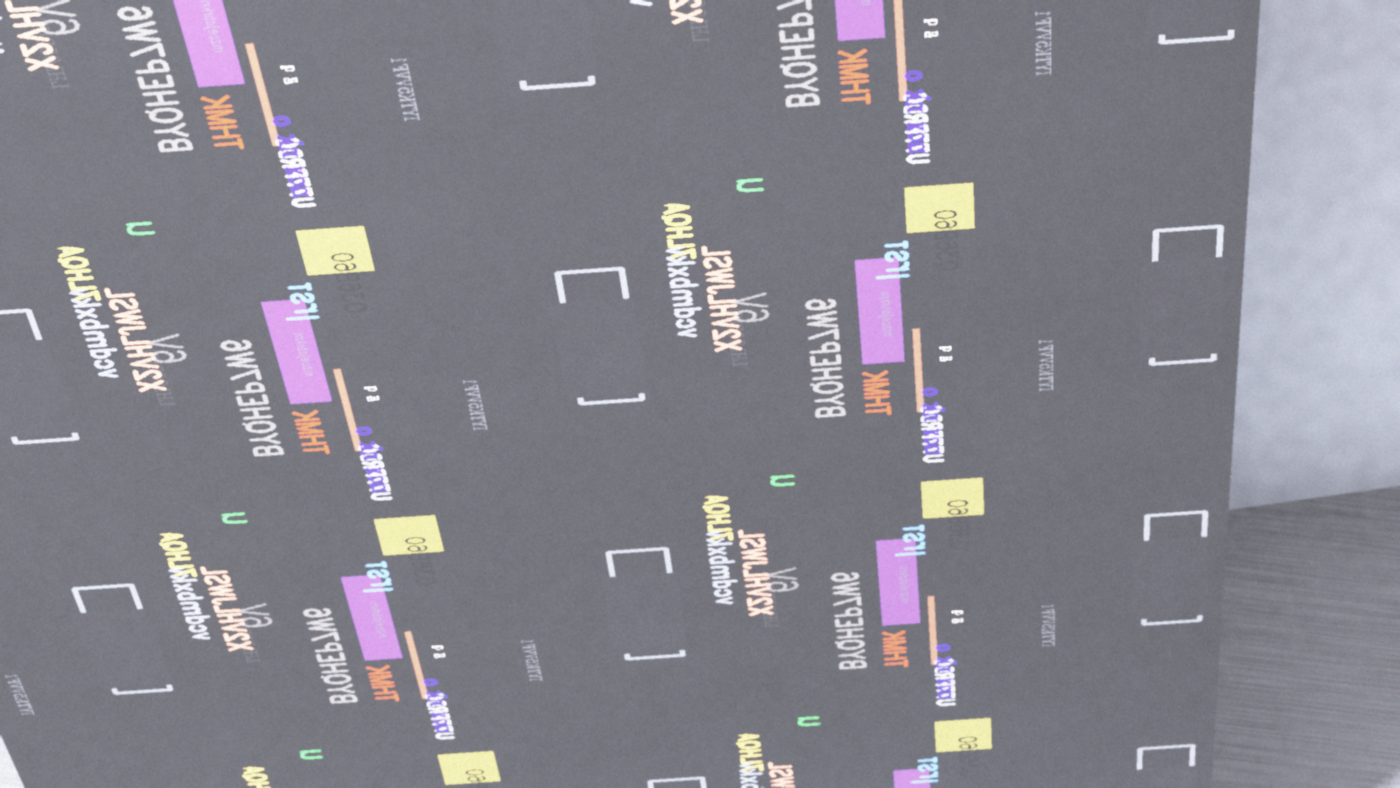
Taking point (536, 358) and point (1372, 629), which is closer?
point (536, 358)

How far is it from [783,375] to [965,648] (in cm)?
8.7

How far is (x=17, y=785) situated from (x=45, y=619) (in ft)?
0.49

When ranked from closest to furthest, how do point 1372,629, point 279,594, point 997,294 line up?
point 997,294 < point 279,594 < point 1372,629

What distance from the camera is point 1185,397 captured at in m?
0.63

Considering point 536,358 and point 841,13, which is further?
point 536,358

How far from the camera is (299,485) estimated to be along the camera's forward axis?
0.64m

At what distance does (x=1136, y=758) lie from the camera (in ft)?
2.39

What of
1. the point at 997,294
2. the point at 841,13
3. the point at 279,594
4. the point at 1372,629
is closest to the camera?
the point at 841,13

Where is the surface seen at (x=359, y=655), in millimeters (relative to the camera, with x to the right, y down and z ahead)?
(-50, 38, 688)

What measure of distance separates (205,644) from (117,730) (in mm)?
32

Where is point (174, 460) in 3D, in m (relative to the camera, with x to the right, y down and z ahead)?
(-0.071, 0.009, 0.635)

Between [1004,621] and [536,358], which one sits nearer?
[536,358]

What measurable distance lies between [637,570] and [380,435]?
5.4 centimetres

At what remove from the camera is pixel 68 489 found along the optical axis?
2.104 ft

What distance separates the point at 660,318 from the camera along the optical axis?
60.8cm

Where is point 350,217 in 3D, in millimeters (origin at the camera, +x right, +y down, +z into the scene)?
(-44, -22, 584)

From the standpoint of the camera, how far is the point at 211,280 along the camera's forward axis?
596 mm

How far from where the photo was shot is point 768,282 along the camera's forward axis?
1.973 ft

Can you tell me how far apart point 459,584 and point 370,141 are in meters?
0.12

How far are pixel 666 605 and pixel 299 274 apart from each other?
0.10 m

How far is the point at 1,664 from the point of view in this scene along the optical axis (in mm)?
686

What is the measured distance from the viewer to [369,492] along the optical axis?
2.117 feet
